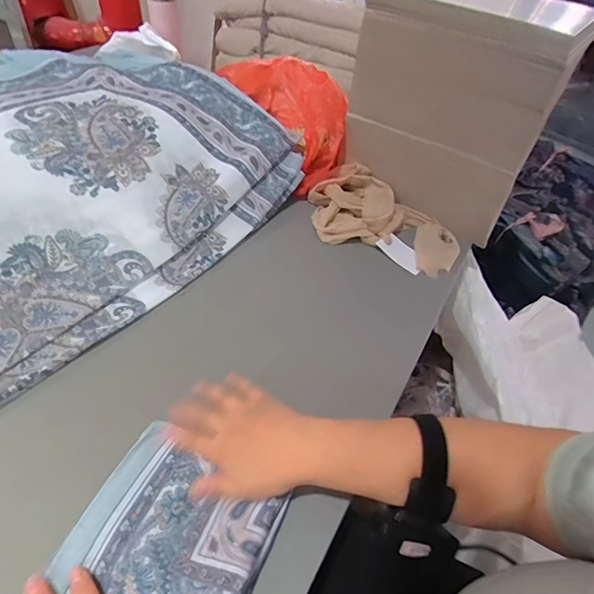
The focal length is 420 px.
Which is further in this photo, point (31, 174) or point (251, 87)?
point (251, 87)

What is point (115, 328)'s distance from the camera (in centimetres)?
50.5

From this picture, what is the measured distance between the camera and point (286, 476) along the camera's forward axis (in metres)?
0.351

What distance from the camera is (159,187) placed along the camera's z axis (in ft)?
2.059

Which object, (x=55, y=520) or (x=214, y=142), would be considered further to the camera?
(x=214, y=142)

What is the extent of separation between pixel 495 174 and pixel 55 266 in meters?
0.619

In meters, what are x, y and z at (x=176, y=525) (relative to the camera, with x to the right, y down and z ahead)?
(-0.104, 0.196, 0.358)

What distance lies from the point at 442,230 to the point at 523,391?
31.8 centimetres

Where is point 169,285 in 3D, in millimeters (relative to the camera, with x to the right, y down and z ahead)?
(-172, -15, 565)

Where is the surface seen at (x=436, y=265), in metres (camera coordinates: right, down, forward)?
(0.214, -0.048, 0.639)

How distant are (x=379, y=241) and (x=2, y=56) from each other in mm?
767

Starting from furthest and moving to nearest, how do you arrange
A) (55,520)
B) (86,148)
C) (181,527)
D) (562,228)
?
1. (562,228)
2. (86,148)
3. (55,520)
4. (181,527)

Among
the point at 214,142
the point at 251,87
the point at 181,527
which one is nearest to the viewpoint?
the point at 181,527

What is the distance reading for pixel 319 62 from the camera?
128.9 centimetres

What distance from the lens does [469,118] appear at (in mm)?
664

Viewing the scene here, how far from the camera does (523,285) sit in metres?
1.173

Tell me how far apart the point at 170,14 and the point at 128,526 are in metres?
0.962

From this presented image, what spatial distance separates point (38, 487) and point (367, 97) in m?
0.860

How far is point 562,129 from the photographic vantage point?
1.556 metres

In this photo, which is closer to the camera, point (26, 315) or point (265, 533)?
point (265, 533)

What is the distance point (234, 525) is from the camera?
358 mm

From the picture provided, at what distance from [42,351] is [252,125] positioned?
47.8cm

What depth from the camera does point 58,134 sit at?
2.029ft
